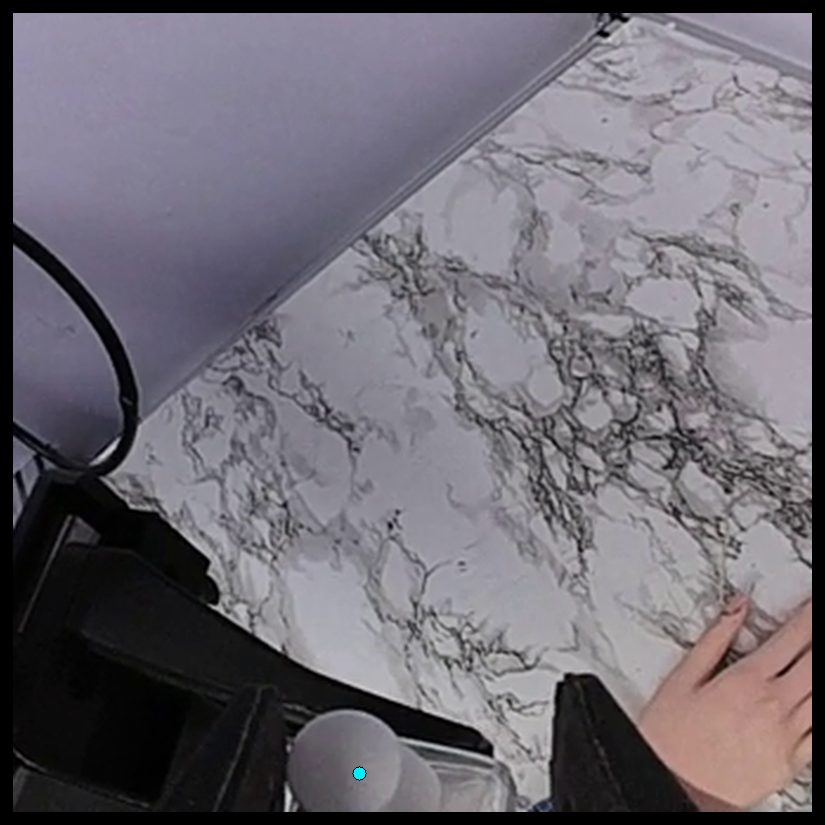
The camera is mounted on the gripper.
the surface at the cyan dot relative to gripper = 8 mm left, then 19 mm down, then 3 mm forward
